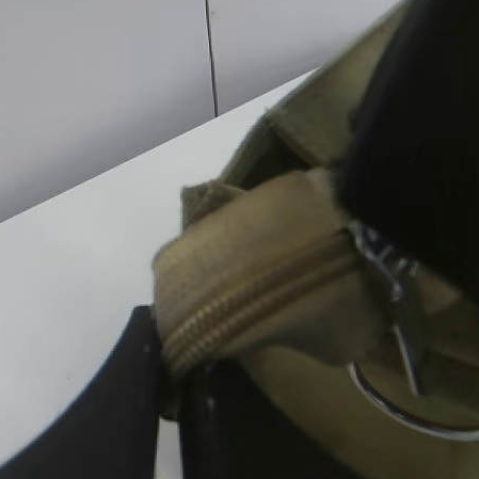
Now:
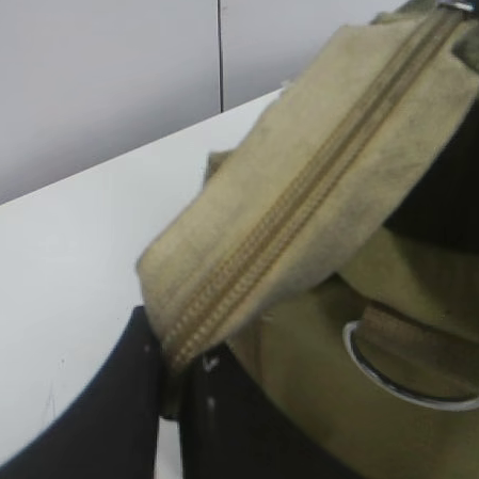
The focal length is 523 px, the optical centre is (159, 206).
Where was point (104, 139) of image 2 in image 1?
[99, 150]
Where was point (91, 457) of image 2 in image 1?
on the gripper
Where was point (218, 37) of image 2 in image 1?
[207, 42]
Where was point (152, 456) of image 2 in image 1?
on the gripper
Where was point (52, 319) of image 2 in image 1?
[57, 336]
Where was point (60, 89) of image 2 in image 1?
[52, 103]
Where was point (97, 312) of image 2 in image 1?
[101, 326]
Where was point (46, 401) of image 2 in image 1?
hidden
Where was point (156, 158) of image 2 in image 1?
[152, 167]
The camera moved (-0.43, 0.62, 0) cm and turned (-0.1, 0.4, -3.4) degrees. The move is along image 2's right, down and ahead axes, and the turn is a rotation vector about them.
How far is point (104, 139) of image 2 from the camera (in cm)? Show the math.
Same point in image 1: (99, 150)
Lens distortion: small
With the camera's turn undone = (99, 150) rotated by (0.1, -0.4, 3.4) degrees = (99, 145)
Disparity in y = 145 - 139 = 6 px, too small to triangulate
Estimated depth: about 51.5 cm
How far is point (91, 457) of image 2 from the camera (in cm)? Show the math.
Same point in image 1: it moves with the camera, so can't triangulate
Estimated depth: about 6.5 cm
